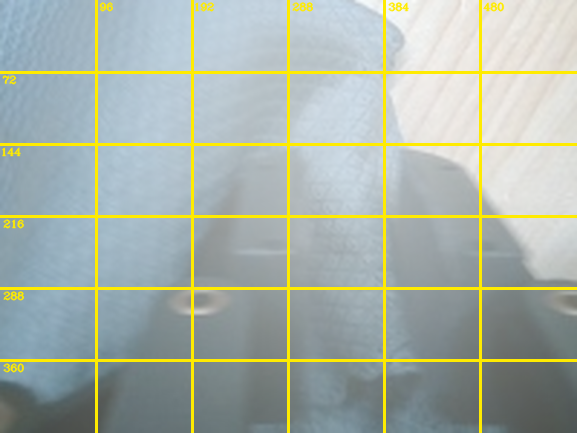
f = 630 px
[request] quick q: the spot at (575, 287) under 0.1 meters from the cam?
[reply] yes
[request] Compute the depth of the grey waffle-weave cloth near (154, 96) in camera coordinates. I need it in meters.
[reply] 0.080 meters
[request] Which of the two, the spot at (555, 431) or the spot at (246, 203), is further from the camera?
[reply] the spot at (246, 203)
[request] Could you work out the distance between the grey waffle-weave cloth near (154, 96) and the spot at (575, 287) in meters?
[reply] 0.056 meters
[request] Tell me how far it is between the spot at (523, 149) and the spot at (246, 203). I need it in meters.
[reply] 0.078 meters
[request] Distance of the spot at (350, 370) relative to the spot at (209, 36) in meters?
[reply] 0.055 meters
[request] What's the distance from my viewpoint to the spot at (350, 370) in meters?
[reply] 0.099 meters
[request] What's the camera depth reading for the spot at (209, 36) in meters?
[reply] 0.083 meters
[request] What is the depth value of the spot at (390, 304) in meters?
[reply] 0.101 meters
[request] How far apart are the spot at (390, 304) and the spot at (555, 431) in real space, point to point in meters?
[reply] 0.043 meters
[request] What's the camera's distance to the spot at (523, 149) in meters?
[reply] 0.135 meters
